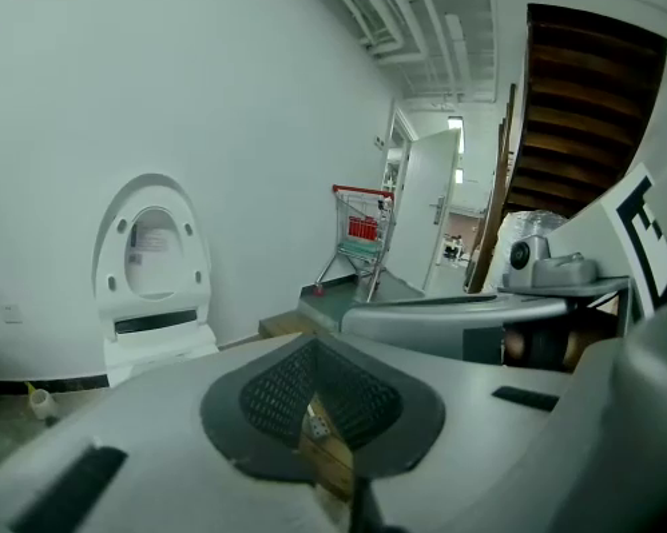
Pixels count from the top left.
| depth to the doorway at 433,215 | 7.4 feet |
| the red shopping cart at 364,227 z distance from camera | 5.1 feet |
| sensor-to-pixel 173,307 distance | 2.0 feet |
